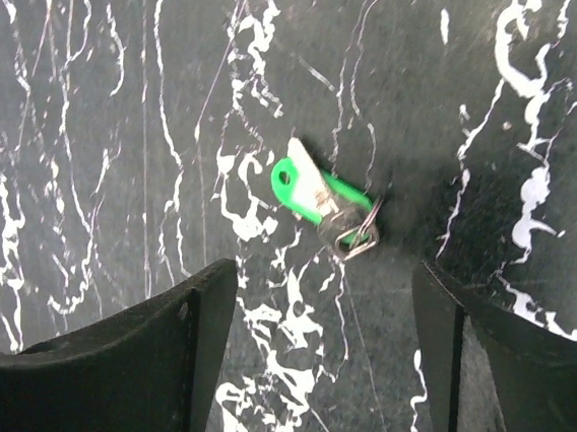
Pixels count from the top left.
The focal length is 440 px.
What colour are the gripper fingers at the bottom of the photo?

Black

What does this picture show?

A small item with green and whitish parts and a metal ring lies on a dark patterned surface, with two gripper fingers reaching in from the bottom.

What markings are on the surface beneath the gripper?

It has pale speckles, wavy lines and irregular blotches on a dark background.

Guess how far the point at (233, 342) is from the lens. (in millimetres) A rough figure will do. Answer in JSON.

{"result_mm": 236}

